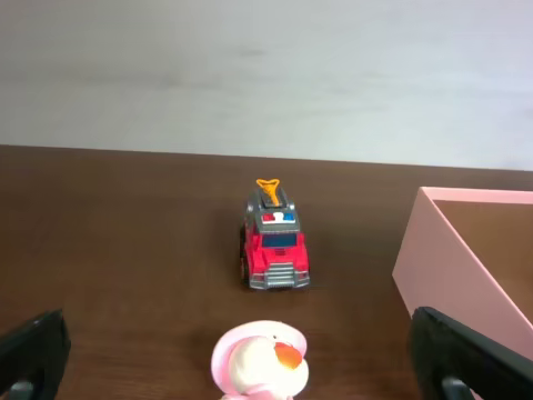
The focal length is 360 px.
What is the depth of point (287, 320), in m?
0.315
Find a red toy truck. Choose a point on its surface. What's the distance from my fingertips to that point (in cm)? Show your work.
Where the fingertips would meet: at (237, 328), depth ≈ 9.5 cm
Red toy truck: at (273, 249), depth ≈ 33.5 cm
Ahead = object depth - fingertip depth = 33.5 - 9.5 = 24.0 cm
Right of the fingertips ≈ 3.1 cm
Down from the fingertips ≈ 1.1 cm
Distance = √(ahead² + right² + down²) = √(24.0² + 3.1² + 1.1²) = 24.2 cm
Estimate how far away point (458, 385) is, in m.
0.081
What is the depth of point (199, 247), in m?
0.404
